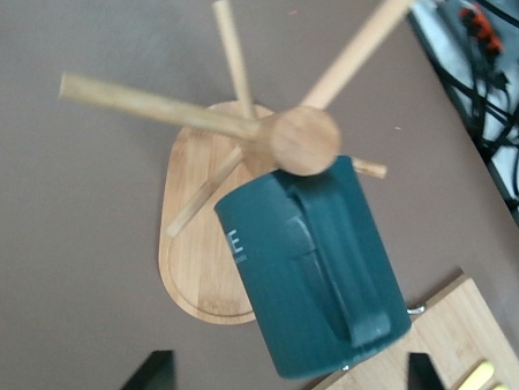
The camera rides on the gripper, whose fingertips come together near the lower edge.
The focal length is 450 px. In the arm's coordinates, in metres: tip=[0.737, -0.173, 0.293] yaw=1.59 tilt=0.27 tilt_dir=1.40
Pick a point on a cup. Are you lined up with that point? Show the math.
Cup: at (309, 267)
Going straight down, the gripper lands at: (269, 330)
Offset right in the image: about 0.018 m
Offset up in the image: about 0.033 m
Image right, in the arm's axes = (cos(yaw), sin(yaw)) = (cos(1.59), sin(1.59)) = (-0.019, 1.000)
Image up, in the arm's axes = (-sin(yaw), cos(yaw)) = (-1.000, -0.019)
Move = offset right * image right + offset up * image up = 0.018 * (-0.019, 1.000) + 0.033 * (-1.000, -0.019) = (-0.033, 0.017) m
Target = tip + move = (0.737, -0.173) + (-0.033, 0.017) = (0.704, -0.156) m
Length of the move = sqrt((-0.033)^2 + 0.017^2) = 0.037 m
Lined up (within 0.02 m)? 0.037 >= 0.02, so no
